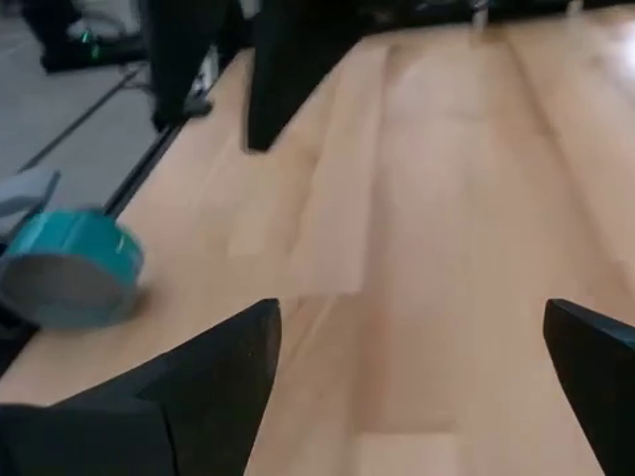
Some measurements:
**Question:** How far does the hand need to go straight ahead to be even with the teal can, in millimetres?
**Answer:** 107

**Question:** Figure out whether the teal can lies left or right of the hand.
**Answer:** left

